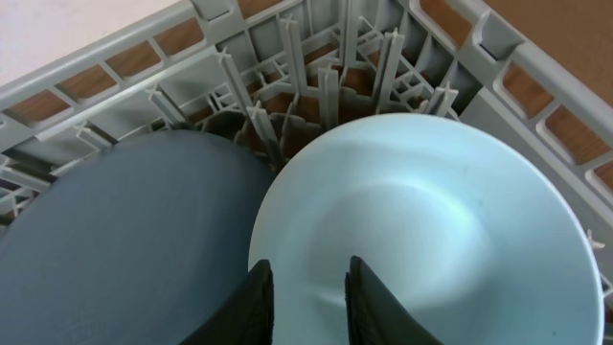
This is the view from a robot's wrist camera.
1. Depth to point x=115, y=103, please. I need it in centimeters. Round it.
25 centimeters
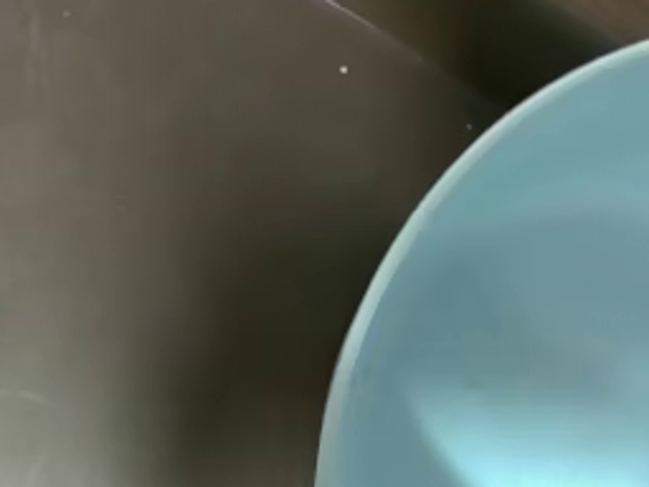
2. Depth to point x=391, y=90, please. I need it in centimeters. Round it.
15 centimeters
